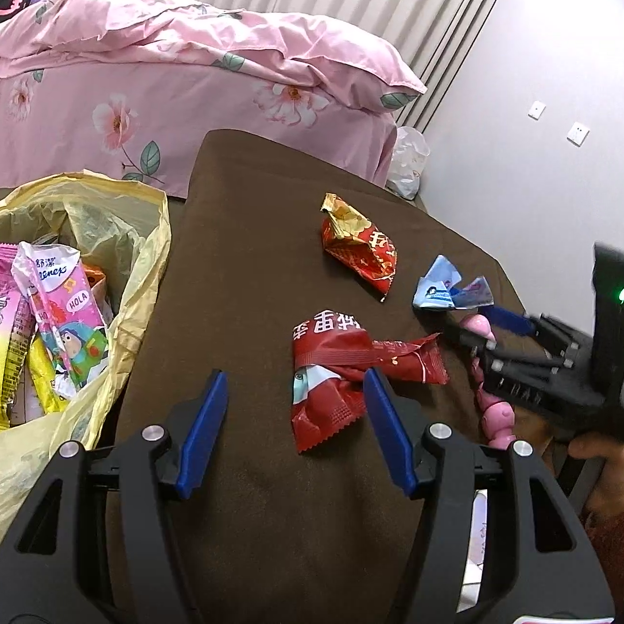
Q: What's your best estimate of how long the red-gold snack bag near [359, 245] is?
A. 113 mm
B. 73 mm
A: B.
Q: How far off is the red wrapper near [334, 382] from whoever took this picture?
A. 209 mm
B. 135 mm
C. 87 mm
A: B.
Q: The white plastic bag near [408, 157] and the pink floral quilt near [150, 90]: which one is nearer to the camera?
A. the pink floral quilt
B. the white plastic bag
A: A.
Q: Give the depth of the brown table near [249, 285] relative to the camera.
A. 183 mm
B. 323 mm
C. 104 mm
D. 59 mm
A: A.
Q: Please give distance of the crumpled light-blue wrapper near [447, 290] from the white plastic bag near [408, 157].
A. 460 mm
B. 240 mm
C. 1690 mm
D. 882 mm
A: C.
